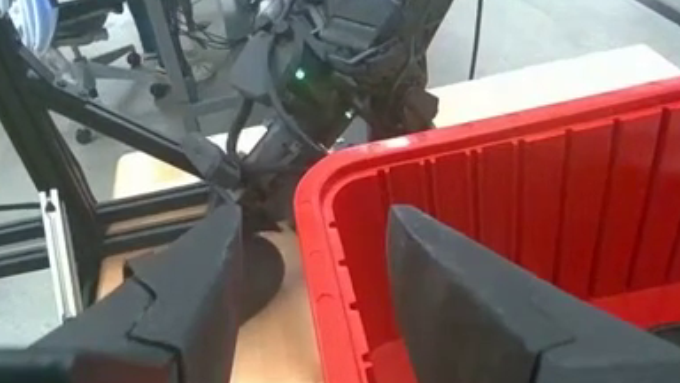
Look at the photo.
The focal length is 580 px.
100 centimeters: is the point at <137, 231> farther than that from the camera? Nope
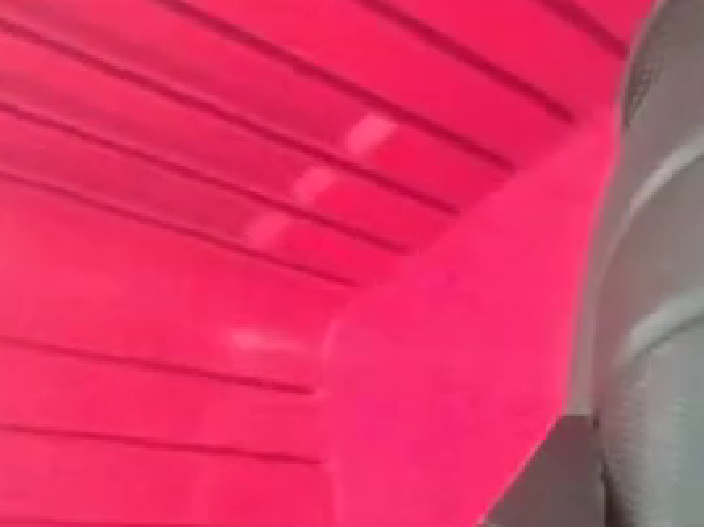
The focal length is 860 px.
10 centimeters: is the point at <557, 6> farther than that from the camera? Yep
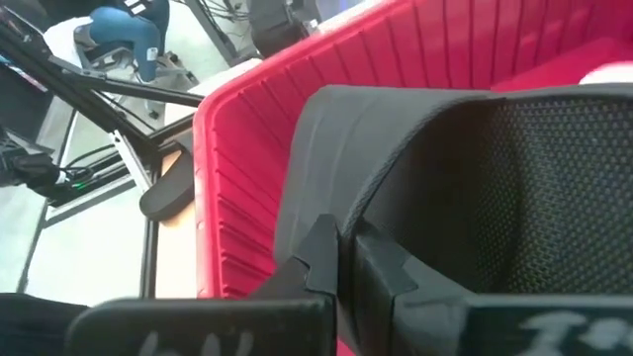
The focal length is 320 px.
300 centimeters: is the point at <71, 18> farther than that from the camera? Nope
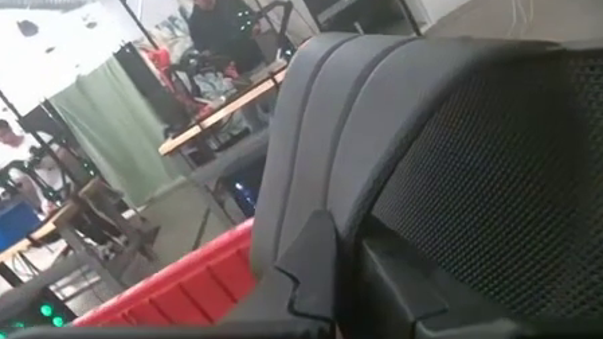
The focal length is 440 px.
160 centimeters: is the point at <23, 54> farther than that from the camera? Yep
